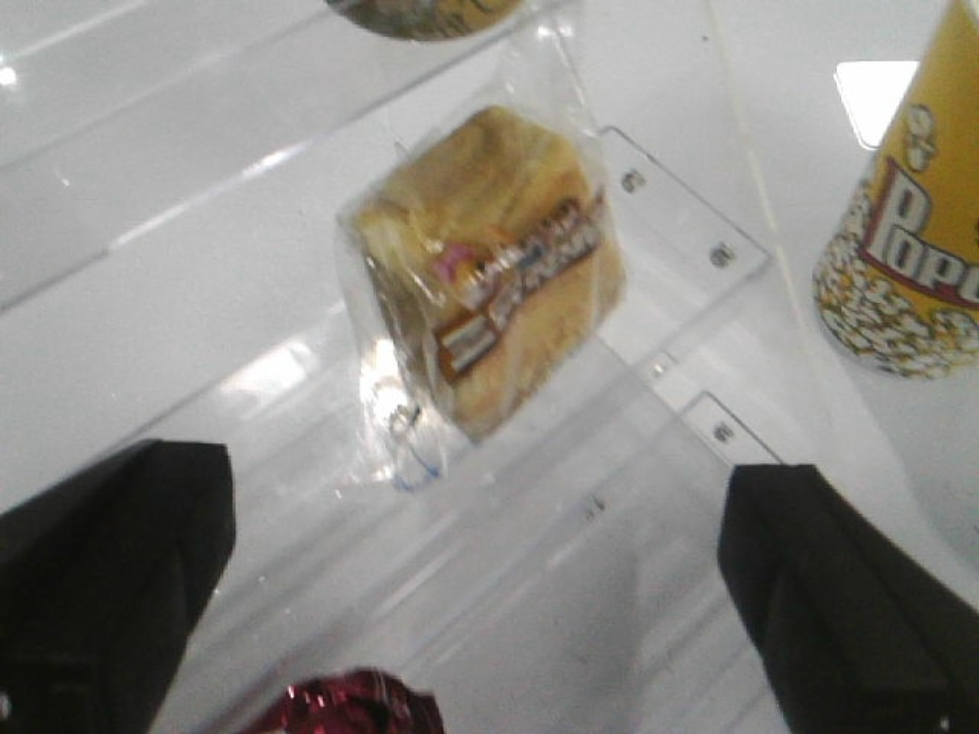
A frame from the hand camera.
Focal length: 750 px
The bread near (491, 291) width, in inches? Best guess: 2.5in.
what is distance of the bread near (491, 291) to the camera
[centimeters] Maybe 18.2cm.
